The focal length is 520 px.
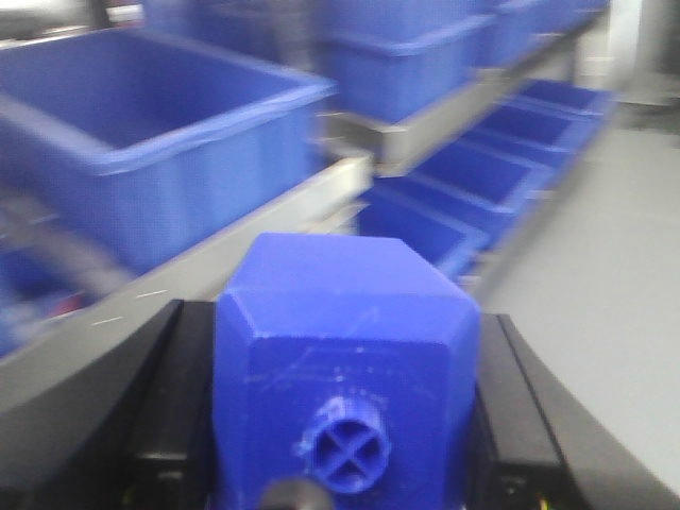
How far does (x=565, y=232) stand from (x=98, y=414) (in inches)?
80.40

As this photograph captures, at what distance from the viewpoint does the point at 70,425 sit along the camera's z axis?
0.07 m

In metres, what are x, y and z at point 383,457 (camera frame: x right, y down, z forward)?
(0.008, 0.032, 0.075)

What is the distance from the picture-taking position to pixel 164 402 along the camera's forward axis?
0.09 m

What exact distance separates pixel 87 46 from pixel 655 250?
2.19 metres

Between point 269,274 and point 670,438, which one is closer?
point 269,274

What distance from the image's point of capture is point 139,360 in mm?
87

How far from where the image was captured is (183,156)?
61.1 centimetres

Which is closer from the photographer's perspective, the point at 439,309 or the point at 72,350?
the point at 439,309

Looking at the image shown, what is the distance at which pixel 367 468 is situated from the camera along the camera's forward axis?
7.6cm

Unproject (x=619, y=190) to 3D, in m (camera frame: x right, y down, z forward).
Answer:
(1.445, -0.205, 2.626)

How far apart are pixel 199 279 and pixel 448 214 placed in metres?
1.12

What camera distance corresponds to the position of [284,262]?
0.10 meters

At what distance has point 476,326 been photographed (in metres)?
0.09

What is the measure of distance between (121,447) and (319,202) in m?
0.79

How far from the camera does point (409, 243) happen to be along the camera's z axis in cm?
165.4

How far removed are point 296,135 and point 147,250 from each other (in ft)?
0.89

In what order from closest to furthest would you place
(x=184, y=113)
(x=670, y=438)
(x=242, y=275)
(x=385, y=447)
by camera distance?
1. (x=385, y=447)
2. (x=242, y=275)
3. (x=184, y=113)
4. (x=670, y=438)

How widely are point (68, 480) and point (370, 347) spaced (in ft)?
0.14

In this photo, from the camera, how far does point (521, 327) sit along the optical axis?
1.59 metres

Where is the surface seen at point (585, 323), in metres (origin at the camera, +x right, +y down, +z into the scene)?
(0.806, 0.286, 1.657)

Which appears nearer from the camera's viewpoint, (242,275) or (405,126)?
(242,275)

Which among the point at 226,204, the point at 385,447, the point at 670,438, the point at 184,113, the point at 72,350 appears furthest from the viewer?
the point at 670,438
